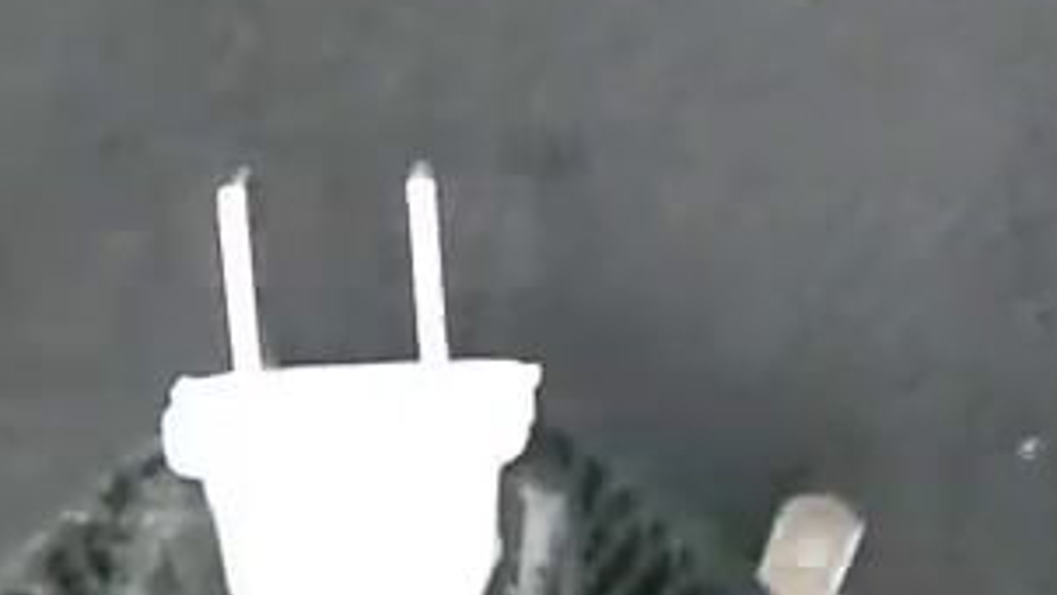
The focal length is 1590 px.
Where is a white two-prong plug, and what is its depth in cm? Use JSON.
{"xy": [351, 537], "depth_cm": 11.4}
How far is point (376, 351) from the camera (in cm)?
13.6
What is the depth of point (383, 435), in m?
0.113
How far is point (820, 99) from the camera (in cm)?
13.3
